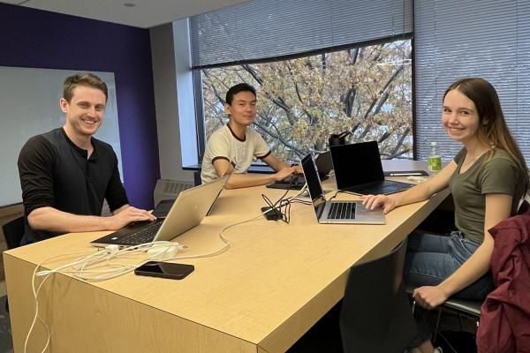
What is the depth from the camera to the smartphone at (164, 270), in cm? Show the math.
Edges: (136, 267), (191, 273)
Actual size across the line of sight: about 15.2 cm
Apparent size = sqrt((191 - 136)^2 + (273 - 267)^2) = 55 px
Focal length: about 430 px
Distance = focal length * actual size / apparent size = 430 * 15.2 / 55 = 118.8 cm
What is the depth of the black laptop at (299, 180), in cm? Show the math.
Edges: (270, 187), (329, 150)
Actual size across the line of sight: about 41.5 cm
Apparent size = sqrt((329 - 270)^2 + (187 - 150)^2) = 70 px
Distance = focal length * actual size / apparent size = 430 * 41.5 / 70 = 254.9 cm
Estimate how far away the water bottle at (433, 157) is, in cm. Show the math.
Edges: (433, 141), (435, 172)
Actual size across the line of sight: about 19.4 cm
Apparent size = sqrt((435 - 433)^2 + (172 - 141)^2) = 31 px
Distance = focal length * actual size / apparent size = 430 * 19.4 / 31 = 269.1 cm
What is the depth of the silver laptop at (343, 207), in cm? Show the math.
Edges: (302, 158), (384, 224)
Actual size across the line of sight: about 44.3 cm
Apparent size = sqrt((384 - 302)^2 + (224 - 158)^2) = 105 px
Distance = focal length * actual size / apparent size = 430 * 44.3 / 105 = 181.4 cm
